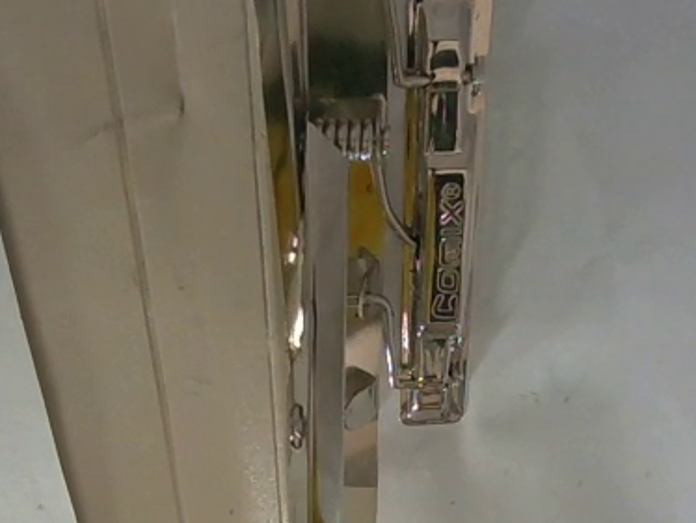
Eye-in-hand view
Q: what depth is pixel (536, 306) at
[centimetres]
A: Somewhere near 11.6 cm.
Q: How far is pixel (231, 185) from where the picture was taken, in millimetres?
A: Roughly 107 mm.
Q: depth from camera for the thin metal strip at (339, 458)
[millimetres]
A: About 93 mm.
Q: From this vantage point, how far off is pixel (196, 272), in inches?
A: Maybe 4.4 in.
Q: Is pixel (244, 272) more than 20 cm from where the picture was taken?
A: No.
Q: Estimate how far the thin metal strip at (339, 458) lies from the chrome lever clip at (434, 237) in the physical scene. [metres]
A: ~0.033 m
